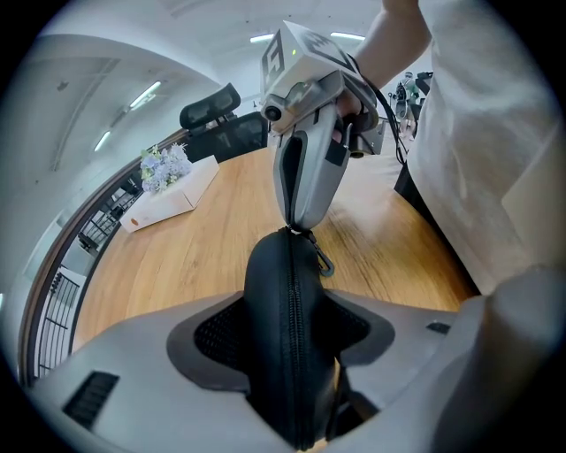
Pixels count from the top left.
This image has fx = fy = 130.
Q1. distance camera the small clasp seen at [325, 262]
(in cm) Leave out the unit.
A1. 14.0

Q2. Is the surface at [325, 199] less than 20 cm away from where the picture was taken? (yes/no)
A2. Yes

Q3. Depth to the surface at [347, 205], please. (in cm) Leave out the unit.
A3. 19.8

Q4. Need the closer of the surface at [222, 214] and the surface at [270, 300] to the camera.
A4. surface at [270, 300]

